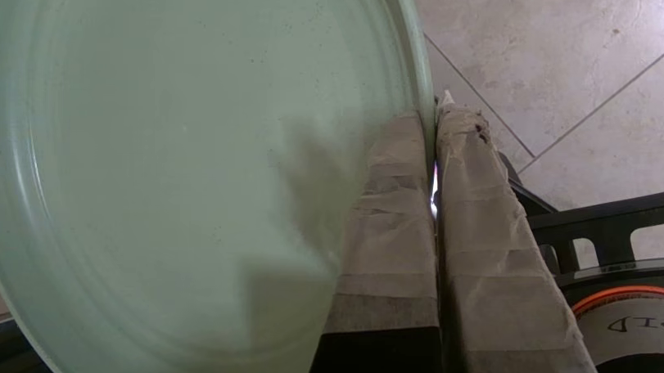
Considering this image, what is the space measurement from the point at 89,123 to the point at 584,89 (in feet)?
1.887

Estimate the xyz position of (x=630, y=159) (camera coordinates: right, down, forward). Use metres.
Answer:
(0.367, -0.032, 0.613)

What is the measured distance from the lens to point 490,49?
657mm

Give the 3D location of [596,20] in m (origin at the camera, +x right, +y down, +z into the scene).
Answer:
(0.320, -0.200, 0.596)

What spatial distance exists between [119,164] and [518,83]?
54.9cm

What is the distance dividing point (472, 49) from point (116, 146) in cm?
54.3

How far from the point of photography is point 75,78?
0.734 ft

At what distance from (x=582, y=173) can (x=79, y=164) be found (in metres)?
0.588

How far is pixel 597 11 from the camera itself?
1.944 ft

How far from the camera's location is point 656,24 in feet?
1.865

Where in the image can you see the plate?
(173, 125)

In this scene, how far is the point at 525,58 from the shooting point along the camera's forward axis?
64.1 centimetres

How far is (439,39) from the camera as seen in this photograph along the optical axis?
683 millimetres

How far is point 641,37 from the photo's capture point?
578 mm

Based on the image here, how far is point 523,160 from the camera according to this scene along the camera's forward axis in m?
0.668
